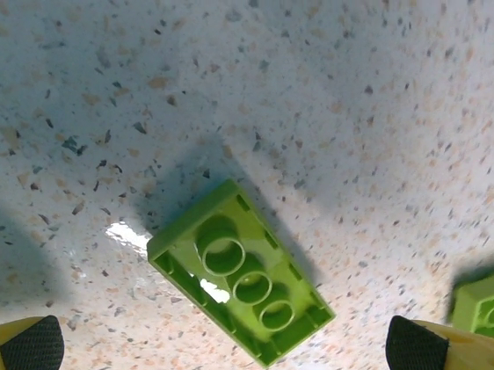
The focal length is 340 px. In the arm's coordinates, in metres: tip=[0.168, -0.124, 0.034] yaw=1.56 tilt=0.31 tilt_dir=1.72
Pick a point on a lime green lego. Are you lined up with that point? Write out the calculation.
Lime green lego: pixel (221, 245)
Going straight down, the gripper lands at: (207, 295)
Offset right in the picture ≈ 0.005 m
Offset up in the picture ≈ 0.016 m
Picture right, in the arm's axes = (cos(yaw), sin(yaw)) = (cos(1.56), sin(1.56)) = (0.011, 1.000)
Picture up, in the arm's axes = (-sin(yaw), cos(yaw)) = (-1.000, 0.011)
Move = offset right × picture right + offset up × picture up = 0.005 × (0.011, 1.000) + 0.016 × (-1.000, 0.011) = (-0.016, 0.005) m
Goal = tip + move = (0.168, -0.124) + (-0.016, 0.005) = (0.152, -0.119) m
Distance to move = √((-0.016)² + 0.005²) = 0.017 m
Lined up (within 0.02 m)? 0.017 < 0.02, so yes
